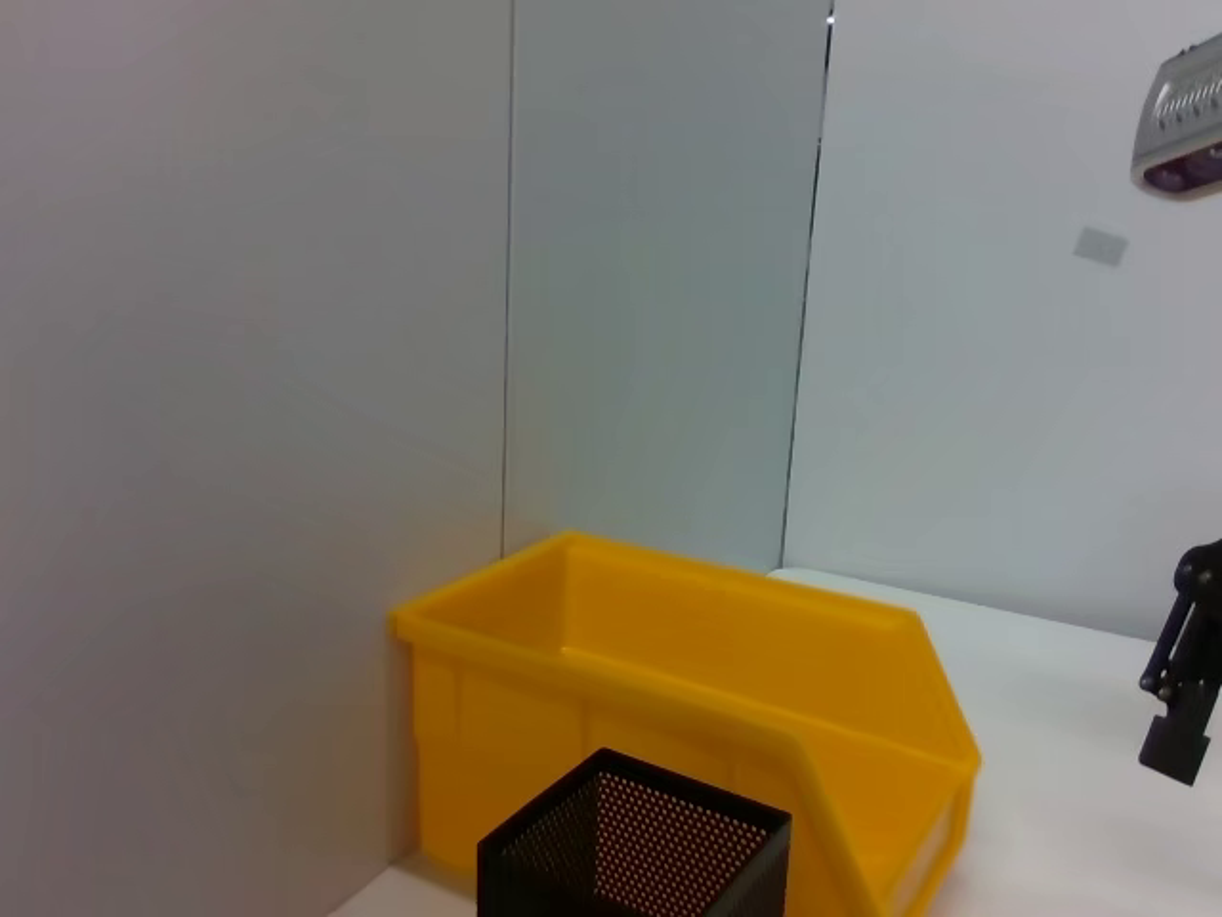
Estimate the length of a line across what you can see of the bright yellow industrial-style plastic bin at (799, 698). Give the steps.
Real size ≈ 24.2 cm
Opposite edges: (413, 688), (978, 765)
Apparent size = √((978 − 413)² + (765 − 688)²) = 570 px
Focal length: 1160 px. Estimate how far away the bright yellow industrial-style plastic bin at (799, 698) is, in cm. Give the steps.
Distance from the camera = focal length × real size ÷ apparent size = 1160 × 24.2 ÷ 570 = 49.2 cm
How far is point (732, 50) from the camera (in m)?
0.69
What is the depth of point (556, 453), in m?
0.58
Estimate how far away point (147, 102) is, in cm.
34.3
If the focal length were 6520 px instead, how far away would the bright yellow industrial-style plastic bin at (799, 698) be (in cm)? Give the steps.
Distance from the camera = focal length × real size ÷ apparent size = 6520 × 24.2 ÷ 570 = 276.8 cm
